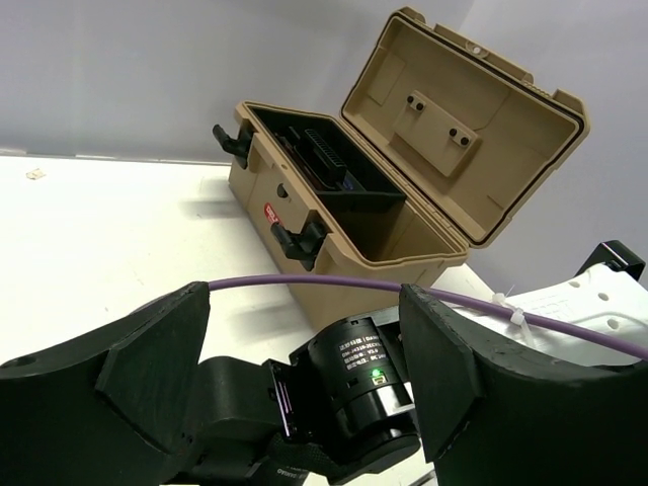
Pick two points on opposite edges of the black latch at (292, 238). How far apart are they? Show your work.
Real size: about 7.1 cm
Edge pixels: (270, 229), (319, 249)
Size in the image = sqrt((319 - 270)^2 + (249 - 229)^2) = 53 px
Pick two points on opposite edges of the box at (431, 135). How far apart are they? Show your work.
Real size: about 49.2 cm
Edge pixels: (262, 238), (530, 75)
Size in the image = sqrt((530 - 262)^2 + (238 - 75)^2) = 314 px
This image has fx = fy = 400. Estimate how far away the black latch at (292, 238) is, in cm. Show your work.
Distance from the camera = focal length * real size / size in the image = 400 * 7.1 / 53 = 53.6 cm
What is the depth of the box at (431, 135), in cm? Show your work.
Distance from the camera = focal length * real size / size in the image = 400 * 49.2 / 314 = 62.7 cm
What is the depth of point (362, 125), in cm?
83.3
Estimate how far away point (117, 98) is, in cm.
71.7
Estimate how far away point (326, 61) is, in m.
0.880
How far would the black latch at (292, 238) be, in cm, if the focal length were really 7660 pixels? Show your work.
Distance from the camera = focal length * real size / size in the image = 7660 * 7.1 / 53 = 1026.2 cm
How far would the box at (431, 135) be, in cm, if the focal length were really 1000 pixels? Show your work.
Distance from the camera = focal length * real size / size in the image = 1000 * 49.2 / 314 = 156.7 cm
